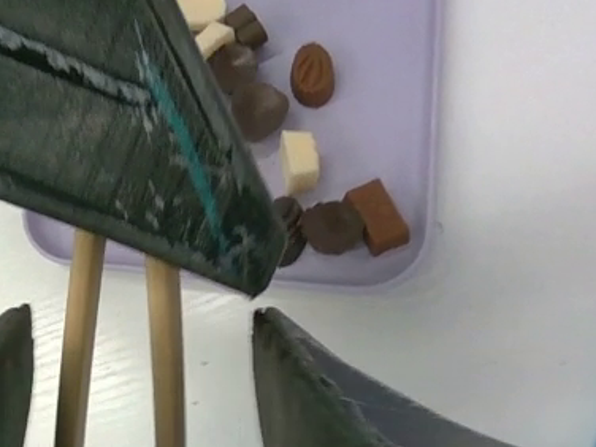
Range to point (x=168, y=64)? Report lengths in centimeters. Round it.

11 centimeters

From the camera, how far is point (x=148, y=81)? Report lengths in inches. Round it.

4 inches

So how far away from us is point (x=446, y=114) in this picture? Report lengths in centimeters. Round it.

39 centimeters

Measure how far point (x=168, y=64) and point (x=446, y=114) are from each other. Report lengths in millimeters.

299 millimeters

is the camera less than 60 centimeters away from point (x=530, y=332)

Yep

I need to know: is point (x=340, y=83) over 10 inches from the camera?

Yep

